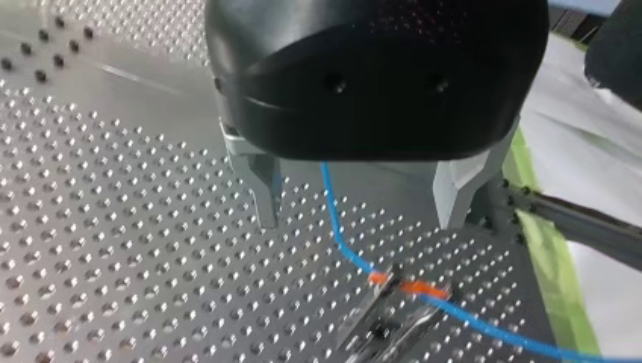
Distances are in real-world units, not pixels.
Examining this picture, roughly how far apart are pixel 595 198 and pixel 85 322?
2.010ft

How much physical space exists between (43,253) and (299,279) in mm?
181

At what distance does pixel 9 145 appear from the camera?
0.360 meters

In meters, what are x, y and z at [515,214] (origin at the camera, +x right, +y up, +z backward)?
(0.217, -0.021, -0.528)

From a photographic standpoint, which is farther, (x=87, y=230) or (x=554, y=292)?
(x=554, y=292)

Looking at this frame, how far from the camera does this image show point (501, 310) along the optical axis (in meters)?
0.422

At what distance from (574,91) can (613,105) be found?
0.112 metres

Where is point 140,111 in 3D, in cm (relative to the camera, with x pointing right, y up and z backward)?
(-17.5, 8.0, -43.4)

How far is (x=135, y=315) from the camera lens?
1.013ft

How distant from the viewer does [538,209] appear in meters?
0.559

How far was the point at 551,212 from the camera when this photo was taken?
1.862 feet

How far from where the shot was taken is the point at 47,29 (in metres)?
0.467

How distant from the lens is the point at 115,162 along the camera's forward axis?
0.385m

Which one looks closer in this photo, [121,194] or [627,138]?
[121,194]

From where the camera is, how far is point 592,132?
76.2 centimetres

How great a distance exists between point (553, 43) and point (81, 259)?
1.052 metres

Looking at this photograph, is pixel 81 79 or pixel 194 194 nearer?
pixel 194 194
